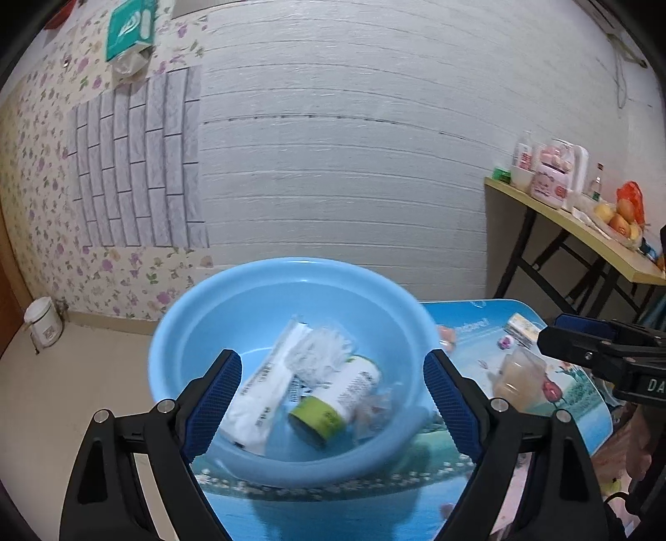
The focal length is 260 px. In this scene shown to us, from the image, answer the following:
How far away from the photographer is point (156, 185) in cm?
63.5

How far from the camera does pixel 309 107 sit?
568 millimetres

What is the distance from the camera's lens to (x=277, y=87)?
1.728 ft

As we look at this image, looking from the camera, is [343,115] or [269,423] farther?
[343,115]

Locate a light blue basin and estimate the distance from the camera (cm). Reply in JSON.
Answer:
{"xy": [233, 308], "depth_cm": 28.2}

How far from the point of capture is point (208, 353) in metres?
0.24

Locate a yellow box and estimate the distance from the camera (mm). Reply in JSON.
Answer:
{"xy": [522, 327], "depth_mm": 337}

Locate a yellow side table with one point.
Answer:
(583, 232)

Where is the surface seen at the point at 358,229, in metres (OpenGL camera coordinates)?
(0.081, 0.165, -0.783)

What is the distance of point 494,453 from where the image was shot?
4.8 cm

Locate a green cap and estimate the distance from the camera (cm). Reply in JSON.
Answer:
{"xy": [318, 418], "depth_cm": 18.6}

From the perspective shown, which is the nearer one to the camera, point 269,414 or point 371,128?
point 269,414

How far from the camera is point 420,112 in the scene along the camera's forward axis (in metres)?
0.58

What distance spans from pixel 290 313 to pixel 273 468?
216mm

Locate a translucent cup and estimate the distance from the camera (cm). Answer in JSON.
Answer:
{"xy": [518, 374], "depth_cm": 26.8}

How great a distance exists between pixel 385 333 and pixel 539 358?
0.29 m

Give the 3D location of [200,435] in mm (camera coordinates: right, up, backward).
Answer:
(-44, -52, -66)

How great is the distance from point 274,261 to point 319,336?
0.11 m

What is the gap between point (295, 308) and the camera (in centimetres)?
31.9

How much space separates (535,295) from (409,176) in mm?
965

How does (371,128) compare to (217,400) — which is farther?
(371,128)

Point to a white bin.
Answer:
[42, 320]

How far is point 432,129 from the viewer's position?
0.61 metres
